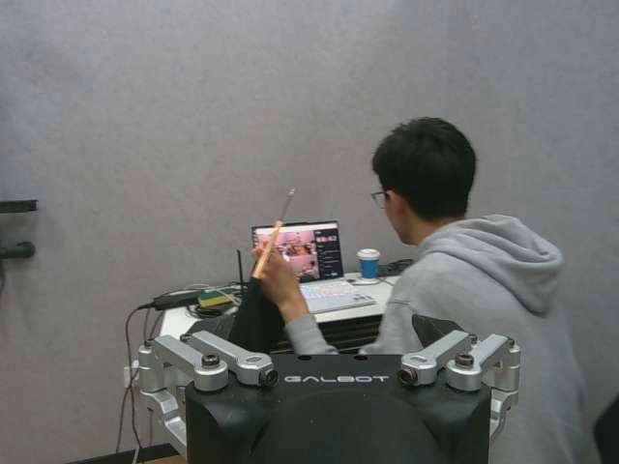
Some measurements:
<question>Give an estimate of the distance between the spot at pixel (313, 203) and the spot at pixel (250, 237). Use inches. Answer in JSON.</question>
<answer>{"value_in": 12.0}</answer>
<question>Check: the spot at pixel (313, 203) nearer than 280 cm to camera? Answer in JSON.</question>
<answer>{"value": true}</answer>
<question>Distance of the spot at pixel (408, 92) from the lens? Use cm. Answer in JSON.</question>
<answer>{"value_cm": 165.4}</answer>
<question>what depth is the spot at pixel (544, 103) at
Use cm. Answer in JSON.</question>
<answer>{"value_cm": 123.7}</answer>
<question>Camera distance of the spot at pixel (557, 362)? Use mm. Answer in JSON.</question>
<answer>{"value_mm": 647}</answer>
